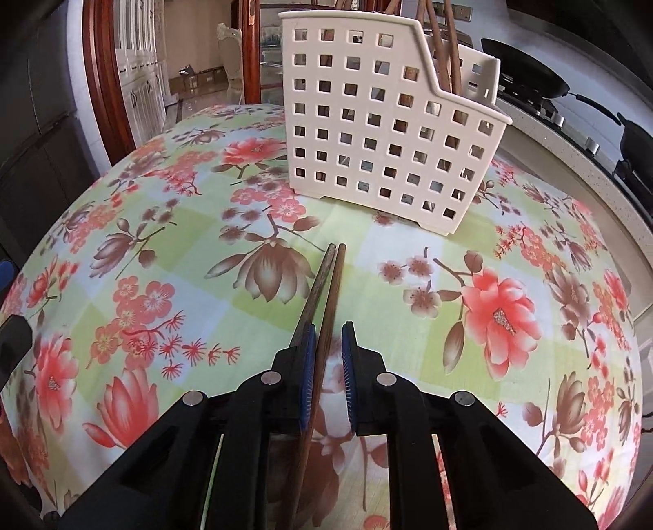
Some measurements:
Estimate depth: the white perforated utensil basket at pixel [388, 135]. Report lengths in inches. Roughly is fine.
6in.
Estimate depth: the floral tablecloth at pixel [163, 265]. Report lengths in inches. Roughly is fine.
6in.
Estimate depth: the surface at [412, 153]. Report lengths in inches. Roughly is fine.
6in.
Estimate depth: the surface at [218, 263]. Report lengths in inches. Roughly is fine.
6in.
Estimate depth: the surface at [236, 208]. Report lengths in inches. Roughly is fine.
8in.
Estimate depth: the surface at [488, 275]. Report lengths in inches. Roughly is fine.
7in.
